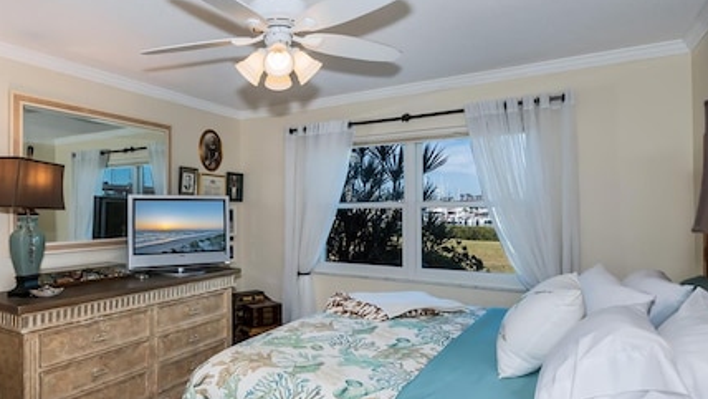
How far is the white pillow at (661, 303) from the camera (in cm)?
181.2
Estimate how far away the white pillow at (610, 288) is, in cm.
185.6
